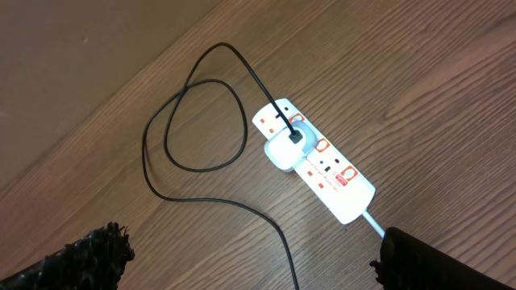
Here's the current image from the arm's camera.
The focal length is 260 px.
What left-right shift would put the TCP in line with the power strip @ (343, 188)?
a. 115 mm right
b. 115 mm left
a.

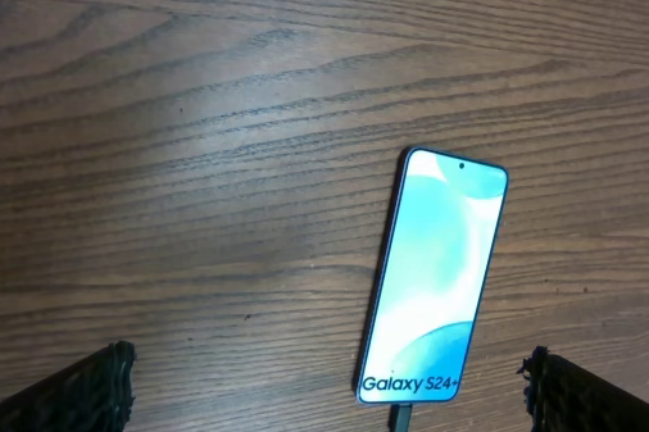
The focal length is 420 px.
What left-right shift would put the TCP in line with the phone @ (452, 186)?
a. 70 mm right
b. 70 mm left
a.

